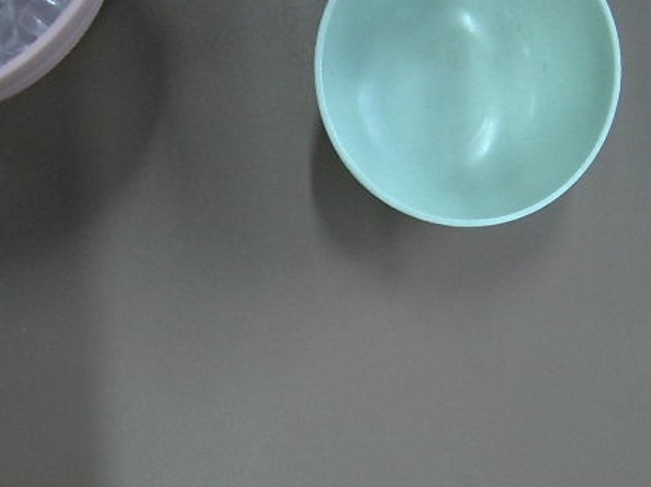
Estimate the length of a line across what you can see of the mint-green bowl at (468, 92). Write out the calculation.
Actual size ~ 13.3 cm
Edge pixels: (318, 98), (618, 98)
Size in pixels = 618 - 318 = 300 px
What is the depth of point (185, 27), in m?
0.337
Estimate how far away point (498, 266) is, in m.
0.356
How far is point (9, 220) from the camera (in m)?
0.335
